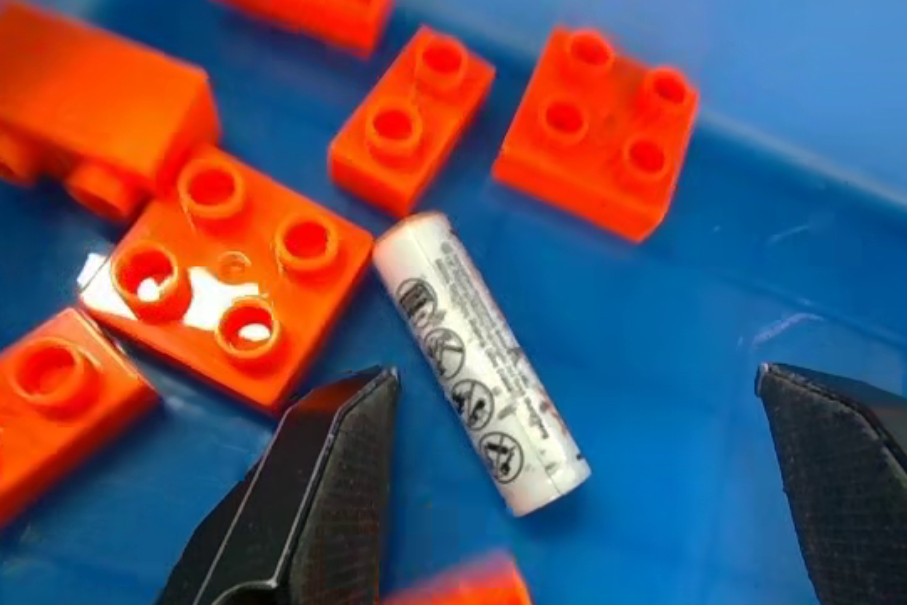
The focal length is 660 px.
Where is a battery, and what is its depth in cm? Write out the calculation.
Pixel: (478, 362)
Edge pixels: (401, 224), (555, 498)
Size in the image = √((555 - 401)² + (498 - 224)²) = 314 px
True size ≈ 5.0 cm
Distance = focal length · true size / size in the image = 660 · 5.0 / 314 = 10.5 cm
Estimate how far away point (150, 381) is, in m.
0.101
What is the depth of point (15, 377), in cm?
8.7
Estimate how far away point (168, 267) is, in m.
0.098
